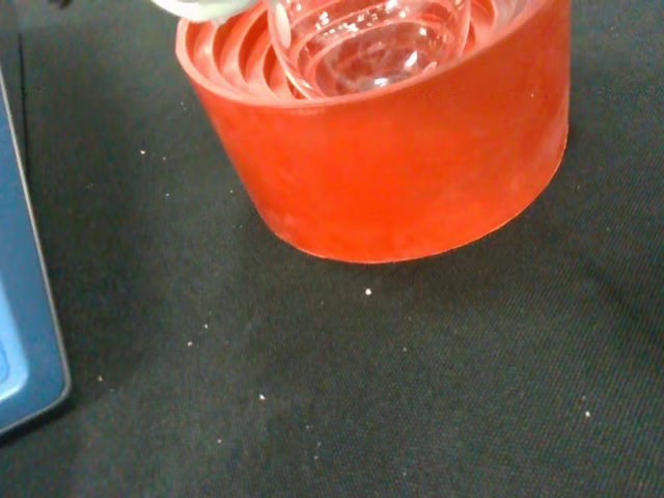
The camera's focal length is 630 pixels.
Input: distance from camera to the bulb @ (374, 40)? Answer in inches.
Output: It's roughly 6 inches from the lens.
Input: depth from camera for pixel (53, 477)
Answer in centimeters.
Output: I'd say 14 centimeters.
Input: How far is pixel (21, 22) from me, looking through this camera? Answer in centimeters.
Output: Looks like 33 centimeters.
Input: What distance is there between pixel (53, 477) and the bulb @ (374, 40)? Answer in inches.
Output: About 5 inches apart.
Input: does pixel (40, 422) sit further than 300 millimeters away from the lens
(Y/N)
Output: N.
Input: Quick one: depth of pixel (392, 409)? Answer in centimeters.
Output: Looks like 13 centimeters.
